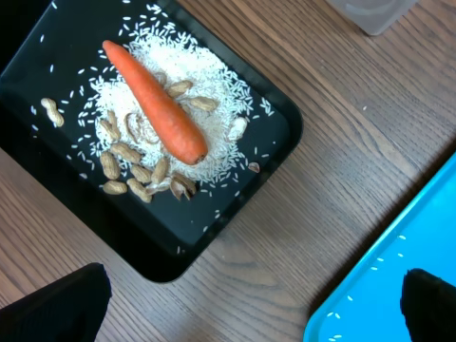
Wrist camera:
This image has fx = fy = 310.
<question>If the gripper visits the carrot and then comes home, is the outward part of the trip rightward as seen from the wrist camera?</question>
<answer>no</answer>
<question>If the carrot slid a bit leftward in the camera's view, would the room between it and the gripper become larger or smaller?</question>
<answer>larger</answer>
